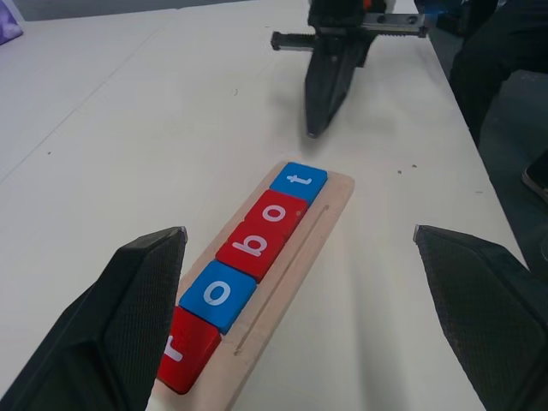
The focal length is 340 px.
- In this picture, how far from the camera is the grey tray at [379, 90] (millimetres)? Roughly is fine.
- I don't see the grey tray anywhere in the frame.
